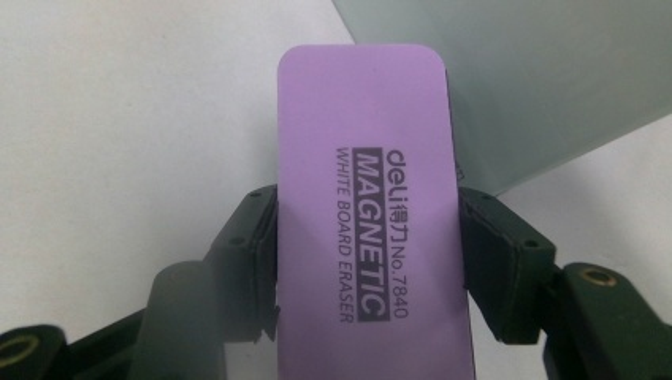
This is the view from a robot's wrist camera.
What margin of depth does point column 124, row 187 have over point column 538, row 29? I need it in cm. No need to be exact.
4 cm behind.
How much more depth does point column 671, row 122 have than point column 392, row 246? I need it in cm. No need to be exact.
Point column 671, row 122 sits 8 cm further back.
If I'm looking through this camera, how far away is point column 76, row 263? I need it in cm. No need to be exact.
The camera is 13 cm from point column 76, row 263.
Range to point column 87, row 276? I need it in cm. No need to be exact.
Roughly 13 cm from the viewpoint.
